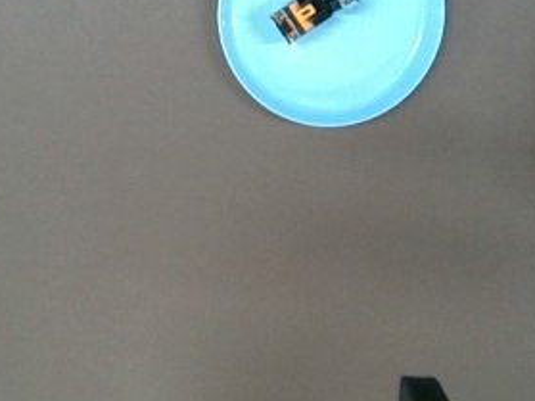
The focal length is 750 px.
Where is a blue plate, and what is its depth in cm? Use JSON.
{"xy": [355, 66], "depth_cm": 62.5}
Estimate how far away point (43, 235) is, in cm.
66.8
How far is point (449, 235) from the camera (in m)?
0.653
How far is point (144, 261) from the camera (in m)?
0.669
